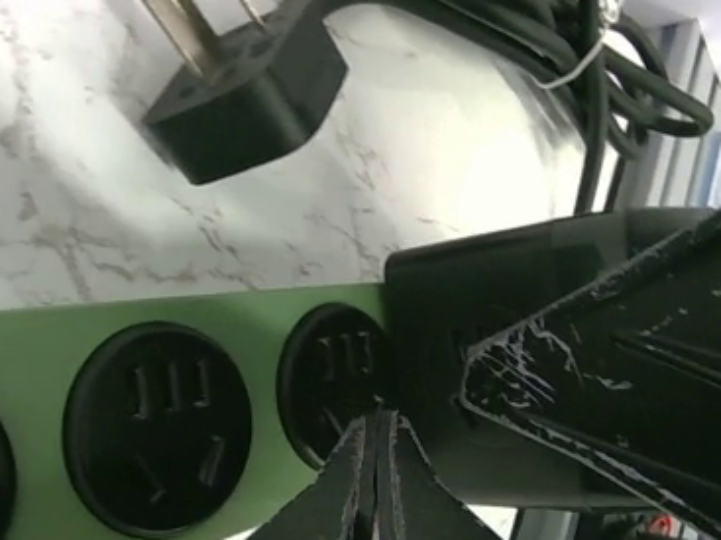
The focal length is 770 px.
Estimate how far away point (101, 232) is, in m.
0.15
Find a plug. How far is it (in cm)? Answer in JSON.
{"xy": [252, 93], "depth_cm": 14.1}
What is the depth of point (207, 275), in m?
0.18
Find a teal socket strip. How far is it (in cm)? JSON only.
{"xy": [22, 354], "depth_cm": 11.3}
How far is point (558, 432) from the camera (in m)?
0.14
